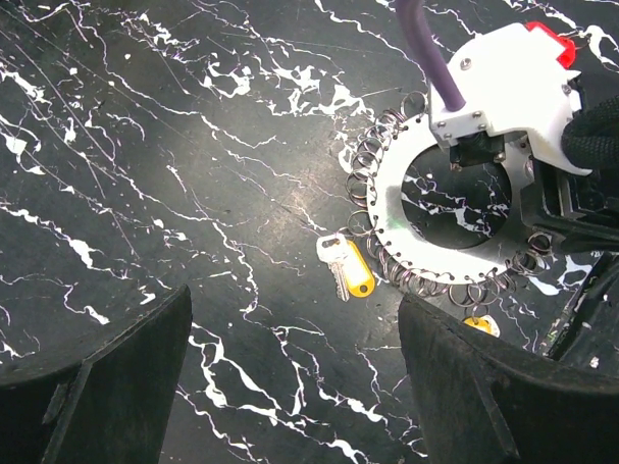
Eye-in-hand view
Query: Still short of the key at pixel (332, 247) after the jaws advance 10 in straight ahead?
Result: no
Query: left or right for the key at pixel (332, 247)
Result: right
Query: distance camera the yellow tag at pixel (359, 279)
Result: 12.4 in
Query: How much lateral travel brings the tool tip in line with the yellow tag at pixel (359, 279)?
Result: 2.1 in to the right
